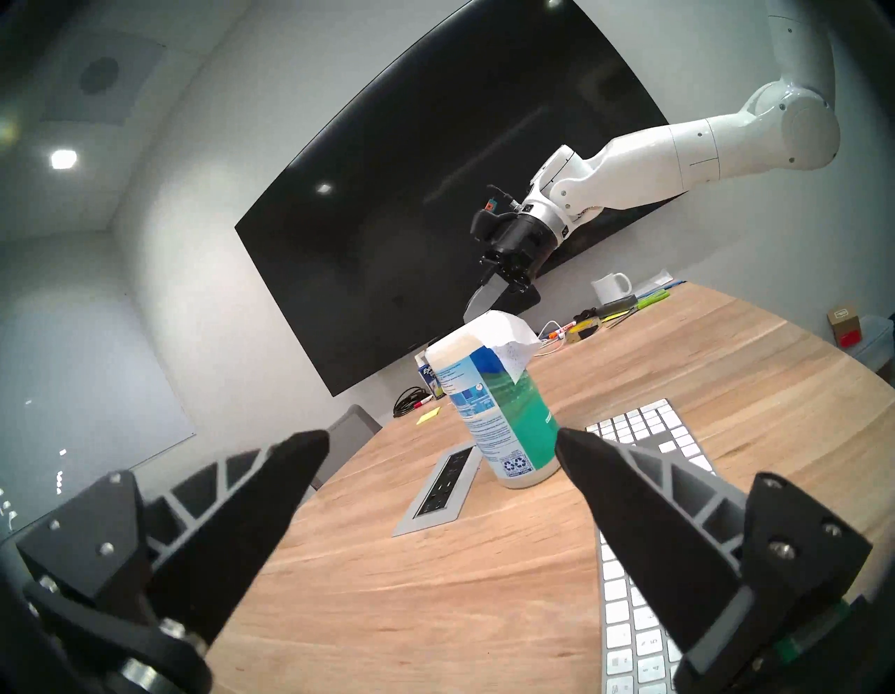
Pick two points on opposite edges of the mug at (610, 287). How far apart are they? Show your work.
Physical span ~ 11.5 cm
Edge pixels: (597, 294), (629, 279)
Span in pixels = sqrt((629 - 597)**2 + (294 - 279)**2) = 35 px
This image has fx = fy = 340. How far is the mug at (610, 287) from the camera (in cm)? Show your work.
Depth = focal length * physical span / span in pixels = 340 * 11.5 / 35 = 111.7 cm
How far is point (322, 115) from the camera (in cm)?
137.4
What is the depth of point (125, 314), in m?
2.138
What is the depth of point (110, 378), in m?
1.884
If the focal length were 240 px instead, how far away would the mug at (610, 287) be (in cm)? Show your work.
Depth = focal length * physical span / span in pixels = 240 * 11.5 / 35 = 78.9 cm
